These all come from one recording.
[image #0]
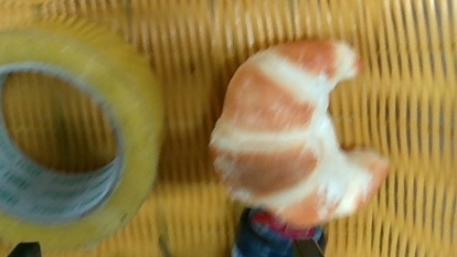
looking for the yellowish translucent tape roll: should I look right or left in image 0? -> left
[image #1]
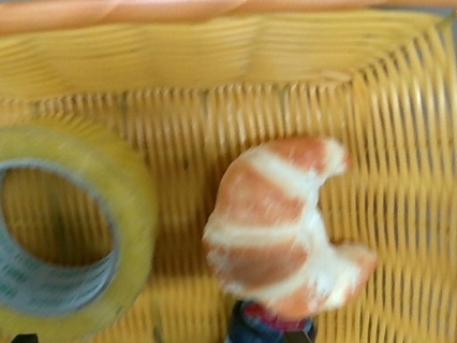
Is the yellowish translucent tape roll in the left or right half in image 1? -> left
